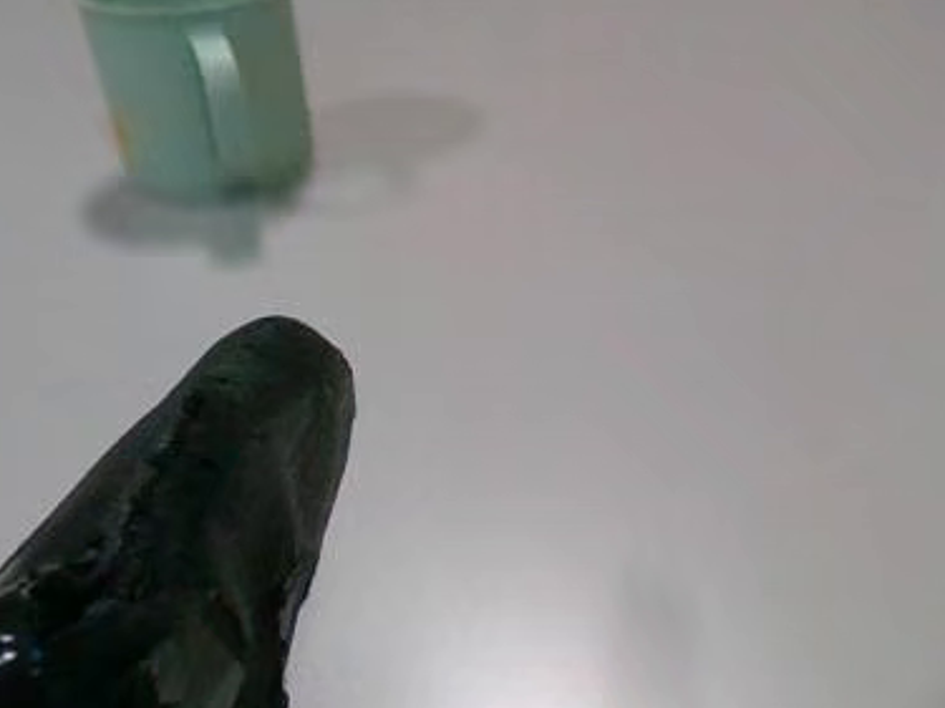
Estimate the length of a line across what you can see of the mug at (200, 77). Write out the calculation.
Actual size ~ 7.2 cm
Edges: (102, 93), (301, 62)
Size in the image = sqrt((301 - 102)**2 + (93 - 62)**2) = 201 px
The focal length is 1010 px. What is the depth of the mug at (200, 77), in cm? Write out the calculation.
Distance from the camera = focal length * actual size / size in the image = 1010 * 7.2 / 201 = 36.2 cm
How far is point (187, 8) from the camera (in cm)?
34.8
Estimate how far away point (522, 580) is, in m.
0.229
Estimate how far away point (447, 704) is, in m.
0.203
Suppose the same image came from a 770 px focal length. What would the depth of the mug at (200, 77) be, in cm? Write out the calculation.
Distance from the camera = focal length * actual size / size in the image = 770 * 7.2 / 201 = 27.6 cm
